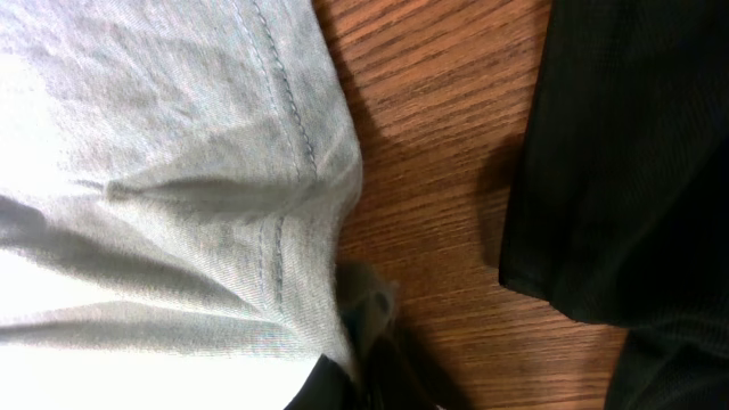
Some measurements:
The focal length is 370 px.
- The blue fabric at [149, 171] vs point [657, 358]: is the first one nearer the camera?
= no
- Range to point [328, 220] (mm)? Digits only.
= 118
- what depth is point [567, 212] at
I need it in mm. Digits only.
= 91
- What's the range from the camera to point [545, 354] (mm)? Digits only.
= 122
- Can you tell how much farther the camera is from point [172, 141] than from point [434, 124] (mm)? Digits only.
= 23
